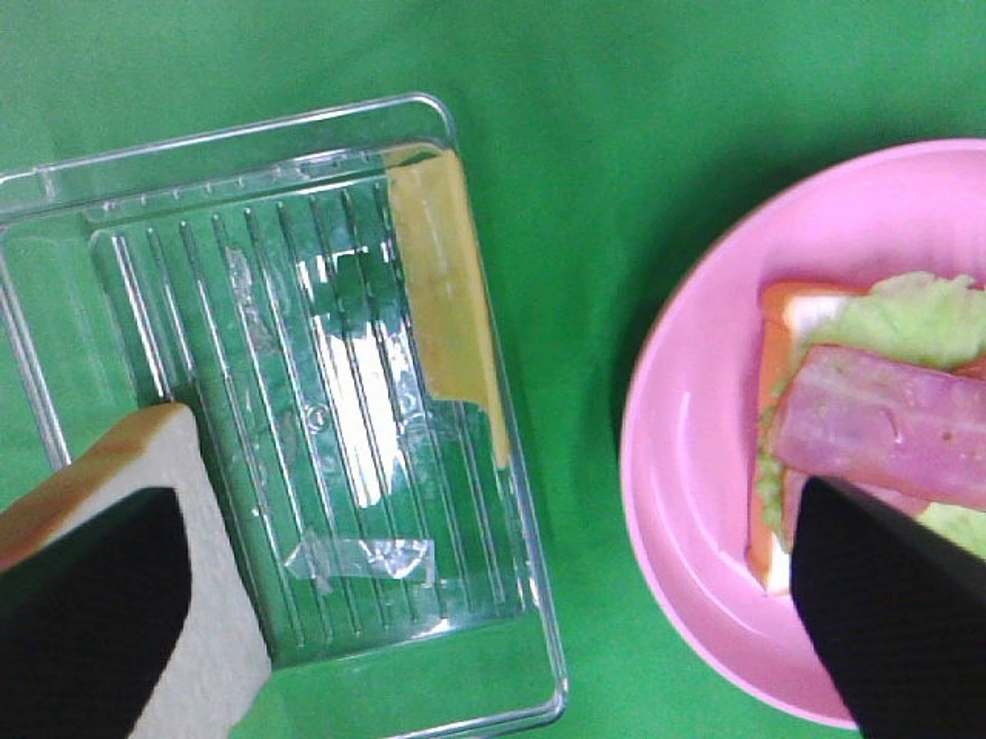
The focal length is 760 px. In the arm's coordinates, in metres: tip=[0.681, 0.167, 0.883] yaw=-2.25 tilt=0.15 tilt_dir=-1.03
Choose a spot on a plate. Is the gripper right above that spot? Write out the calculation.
Plate: pixel (898, 208)
Going straight down, the gripper lands at: (460, 333)
Offset right in the picture ≈ 0.147 m
Offset up in the picture ≈ 0.045 m
Picture right, in the arm's axes = (cos(yaw), sin(yaw)) = (cos(-2.25), sin(-2.25)) = (-0.628, -0.778)
Picture up, in the arm's axes = (-sin(yaw), cos(yaw)) = (0.778, -0.628)
Move = offset right · picture right + offset up · picture up = 0.147 · (-0.628, -0.778) + 0.045 · (0.778, -0.628) = (-0.057, -0.143) m
New position = tip + move = (0.681, 0.167) + (-0.057, -0.143) = (0.624, 0.024) m
Length of the move = √((-0.057)² + (-0.143)²) = 0.154 m
Lined up (within 0.02 m)? 0.154 ≥ 0.02, so no
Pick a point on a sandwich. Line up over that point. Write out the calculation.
Sandwich: pixel (871, 393)
Going straight down, the gripper lands at: (460, 333)
Offset right in the picture ≈ 0.132 m
Offset up in the picture ≈ -0.012 m
Picture right, in the arm's axes = (cos(yaw), sin(yaw)) = (cos(-2.25), sin(-2.25)) = (-0.628, -0.778)
Picture up, in the arm's axes = (-sin(yaw), cos(yaw)) = (0.778, -0.628)
Move = offset right · picture right + offset up · picture up = 0.132 · (-0.628, -0.778) + (-0.012) · (0.778, -0.628) = (-0.092, -0.095) m
New position = tip + move = (0.681, 0.167) + (-0.092, -0.095) = (0.589, 0.072) m
Length of the move = √((-0.092)² + (-0.095)²) = 0.132 m
Already lined up (within 0.02 m)? 0.132 ≥ 0.02, so no
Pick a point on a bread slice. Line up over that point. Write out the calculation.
Bread slice: pixel (217, 668)
Going straight down, the gripper lands at: (460, 333)
Offset right in the picture ≈ -0.077 m
Offset up in the picture ≈ -0.102 m
Picture right, in the arm's axes = (cos(yaw), sin(yaw)) = (cos(-2.25), sin(-2.25)) = (-0.628, -0.778)
Picture up, in the arm's axes = (-sin(yaw), cos(yaw)) = (0.778, -0.628)
Move = offset right · picture right + offset up · picture up = -0.077 · (-0.628, -0.778) + (-0.102) · (0.778, -0.628) = (-0.031, 0.124) m
New position = tip + move = (0.681, 0.167) + (-0.031, 0.124) = (0.650, 0.291) m
Length of the move = √((-0.031)² + 0.124²) = 0.128 m
Already lined up (within 0.02 m)? 0.128 ≥ 0.02, so no
